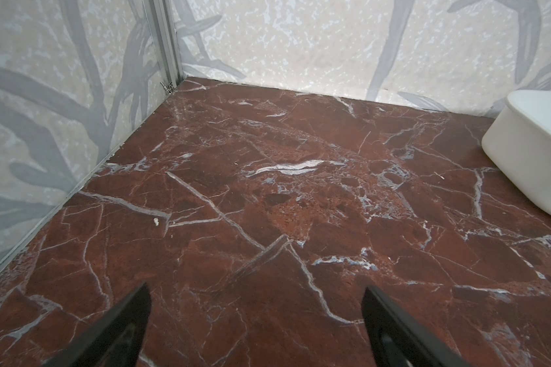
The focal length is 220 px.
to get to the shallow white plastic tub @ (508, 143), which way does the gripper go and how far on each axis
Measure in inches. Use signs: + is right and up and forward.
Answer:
(11.7, 0.0, 7.2)
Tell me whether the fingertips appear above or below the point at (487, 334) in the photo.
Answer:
above
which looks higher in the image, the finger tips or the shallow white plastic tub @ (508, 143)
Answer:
the shallow white plastic tub @ (508, 143)
